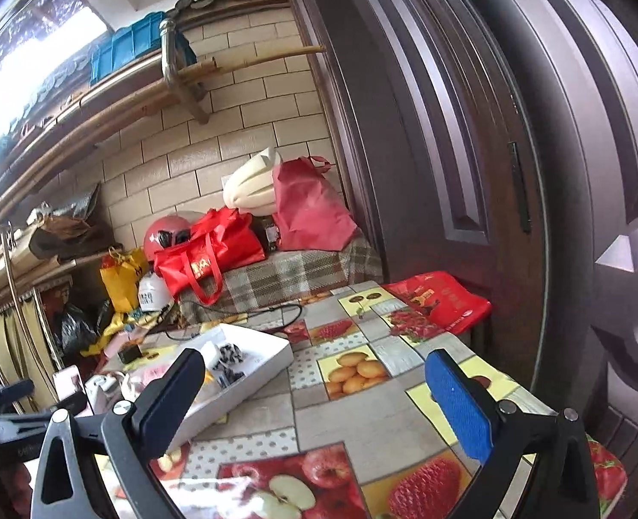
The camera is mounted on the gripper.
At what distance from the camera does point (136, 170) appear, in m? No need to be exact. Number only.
1.04

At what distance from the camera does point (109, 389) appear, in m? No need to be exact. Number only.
0.41

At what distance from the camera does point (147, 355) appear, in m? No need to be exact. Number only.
0.59

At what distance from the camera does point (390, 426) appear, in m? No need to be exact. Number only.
0.26

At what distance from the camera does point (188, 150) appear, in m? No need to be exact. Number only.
1.08

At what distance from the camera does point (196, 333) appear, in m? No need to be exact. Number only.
0.66

